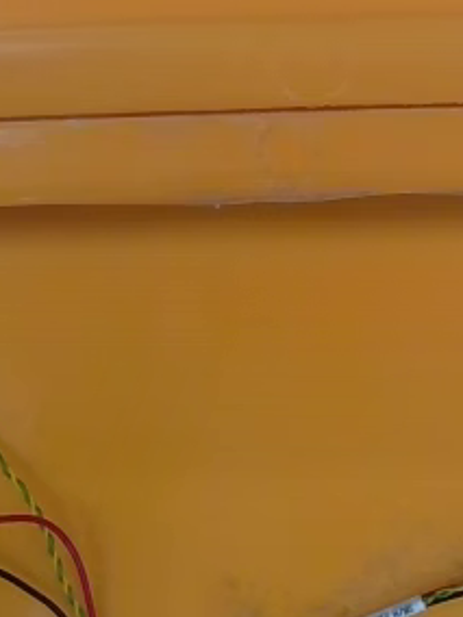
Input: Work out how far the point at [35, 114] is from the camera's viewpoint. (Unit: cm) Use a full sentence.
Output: The depth of the point at [35, 114] is 16.0 cm.
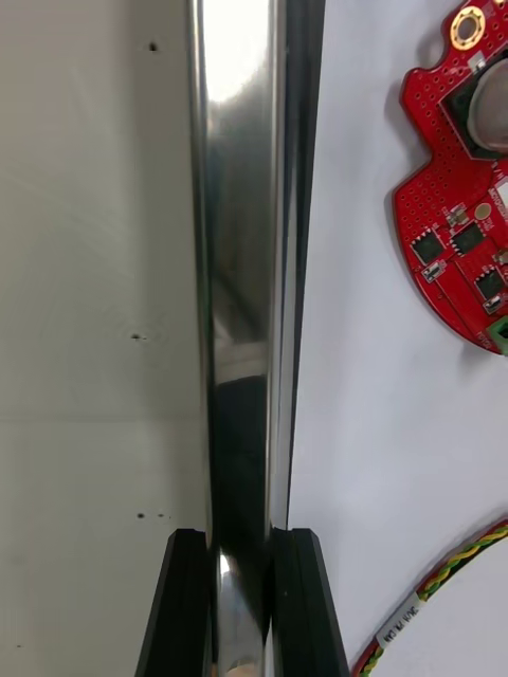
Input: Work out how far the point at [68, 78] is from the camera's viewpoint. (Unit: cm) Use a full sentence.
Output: The depth of the point at [68, 78] is 8.6 cm.
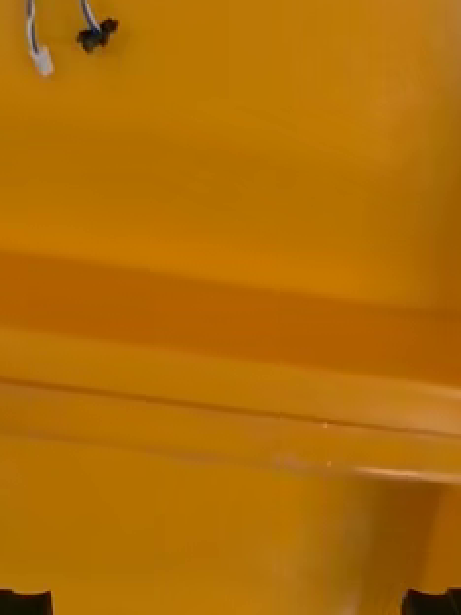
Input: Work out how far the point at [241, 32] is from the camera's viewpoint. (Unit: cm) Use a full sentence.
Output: The depth of the point at [241, 32] is 25.8 cm.
